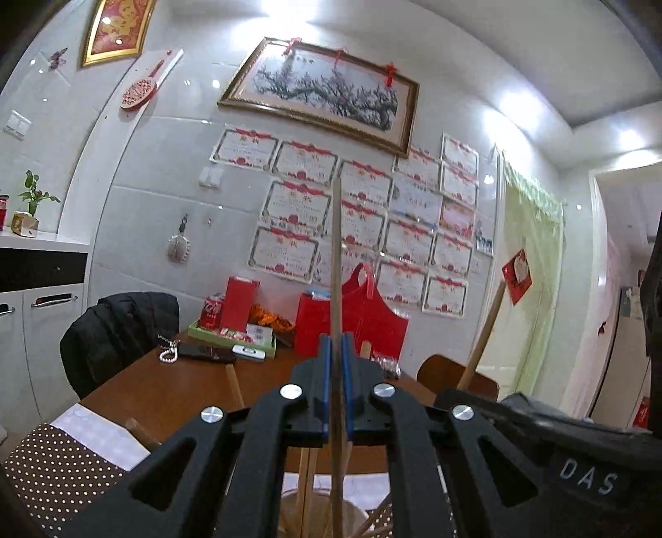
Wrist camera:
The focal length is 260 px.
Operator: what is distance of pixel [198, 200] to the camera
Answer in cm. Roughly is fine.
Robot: 93 cm
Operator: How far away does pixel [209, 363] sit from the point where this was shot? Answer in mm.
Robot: 558 mm
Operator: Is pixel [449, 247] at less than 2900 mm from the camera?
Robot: yes
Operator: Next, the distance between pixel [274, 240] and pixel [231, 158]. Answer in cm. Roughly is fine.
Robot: 41 cm
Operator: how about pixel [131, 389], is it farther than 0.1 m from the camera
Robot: yes
